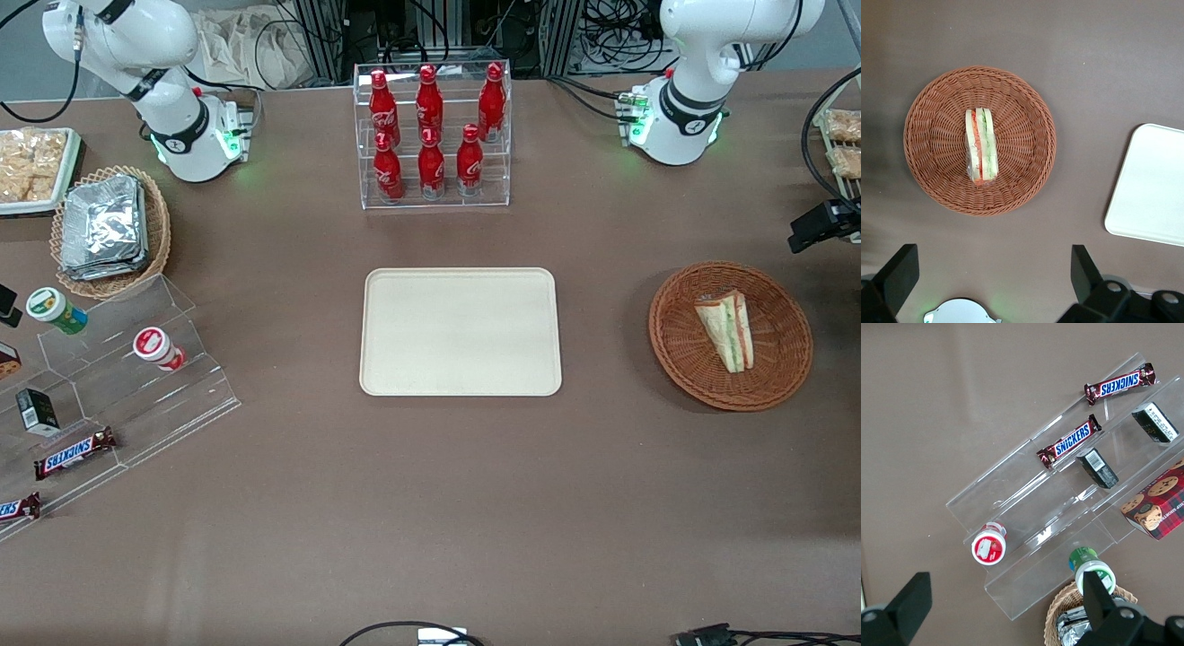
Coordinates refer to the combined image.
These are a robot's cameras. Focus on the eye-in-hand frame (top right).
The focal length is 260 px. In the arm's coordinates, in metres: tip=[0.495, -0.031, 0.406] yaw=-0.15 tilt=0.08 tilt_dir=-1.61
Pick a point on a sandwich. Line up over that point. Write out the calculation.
Sandwich: at (980, 145)
Where the gripper would land: (1007, 144)
Gap right in the image ≈ -0.046 m
Gap up in the image ≈ 0.012 m
Image right, in the arm's axes = (cos(yaw), sin(yaw)) = (cos(-0.15), sin(-0.15)) = (0.989, -0.149)
Image up, in the arm's axes = (-sin(yaw), cos(yaw)) = (0.149, 0.989)
Move = gap right × image right + gap up × image up = -0.046 × (0.989, -0.149) + 0.012 × (0.149, 0.989) = (-0.044, 0.019) m
New position = tip + move = (0.495, -0.031) + (-0.044, 0.019) = (0.451, -0.012) m
Length of the move = √((-0.044)² + 0.019²) = 0.048 m
Lined up before the move (within 0.02 m)? 0.048 ≥ 0.02, so no
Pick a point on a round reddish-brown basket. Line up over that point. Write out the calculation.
Round reddish-brown basket: at (934, 168)
Where the gripper would land: (1007, 144)
Gap right in the image ≈ -0.155 m
Gap up in the image ≈ -0.052 m
Image right, in the arm's axes = (cos(yaw), sin(yaw)) = (cos(-0.15), sin(-0.15)) = (0.989, -0.149)
Image up, in the arm's axes = (-sin(yaw), cos(yaw)) = (0.149, 0.989)
Move = gap right × image right + gap up × image up = -0.155 × (0.989, -0.149) + (-0.052) × (0.149, 0.989) = (-0.161, -0.028) m
New position = tip + move = (0.495, -0.031) + (-0.161, -0.028) = (0.334, -0.059) m
Length of the move = √((-0.161)² + (-0.028)²) = 0.163 m
Lined up before the move (within 0.02 m)? 0.163 ≥ 0.02, so no
